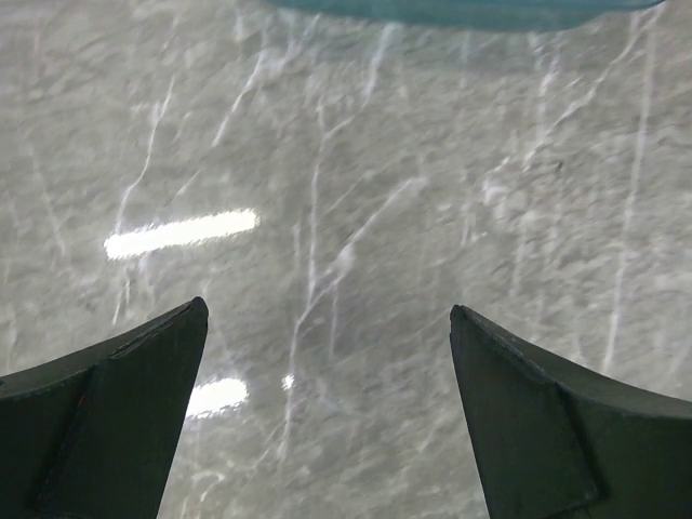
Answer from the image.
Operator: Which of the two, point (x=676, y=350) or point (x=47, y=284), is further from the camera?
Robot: point (x=676, y=350)
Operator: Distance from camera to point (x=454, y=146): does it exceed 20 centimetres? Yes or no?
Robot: yes
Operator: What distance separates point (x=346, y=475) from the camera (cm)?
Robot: about 33.9 centimetres
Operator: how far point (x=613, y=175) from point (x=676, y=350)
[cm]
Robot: about 17.8 centimetres
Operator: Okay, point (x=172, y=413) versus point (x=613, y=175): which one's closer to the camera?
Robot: point (x=172, y=413)
